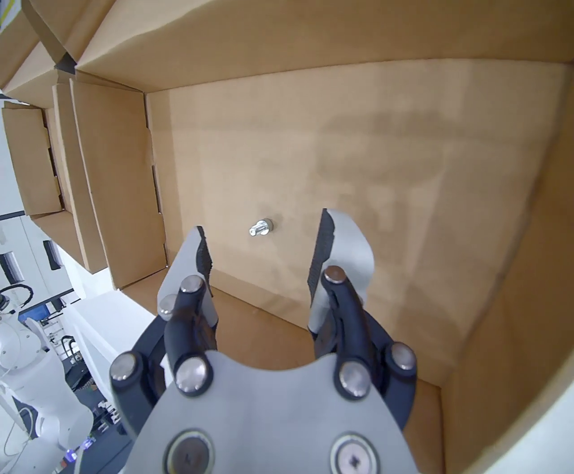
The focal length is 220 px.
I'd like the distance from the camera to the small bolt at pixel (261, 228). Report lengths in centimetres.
17.2 centimetres from the camera.
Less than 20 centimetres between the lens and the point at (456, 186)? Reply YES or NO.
YES
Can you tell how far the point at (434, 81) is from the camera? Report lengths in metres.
Its depth is about 0.100 metres.
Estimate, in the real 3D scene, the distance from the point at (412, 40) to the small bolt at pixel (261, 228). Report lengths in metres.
About 0.140 metres, straight-line.
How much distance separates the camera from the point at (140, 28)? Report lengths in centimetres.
I'd estimate 11.0 centimetres.
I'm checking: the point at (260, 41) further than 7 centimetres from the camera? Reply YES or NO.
YES
